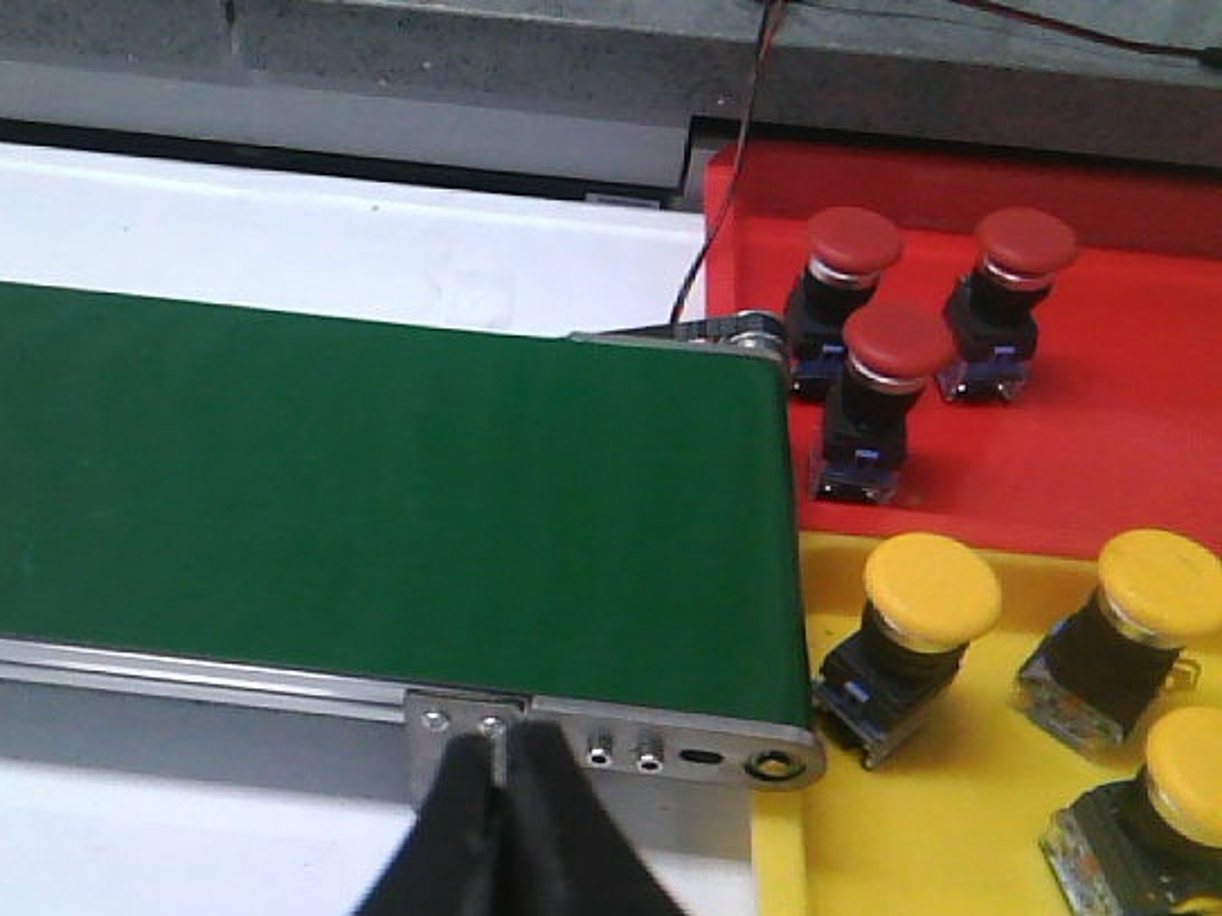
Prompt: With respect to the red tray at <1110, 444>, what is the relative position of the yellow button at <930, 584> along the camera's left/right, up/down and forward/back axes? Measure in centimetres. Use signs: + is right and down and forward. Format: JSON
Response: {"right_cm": -13.1, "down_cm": 4.9, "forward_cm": -14.6}

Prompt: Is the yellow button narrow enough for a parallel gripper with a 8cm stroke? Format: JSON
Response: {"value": true}

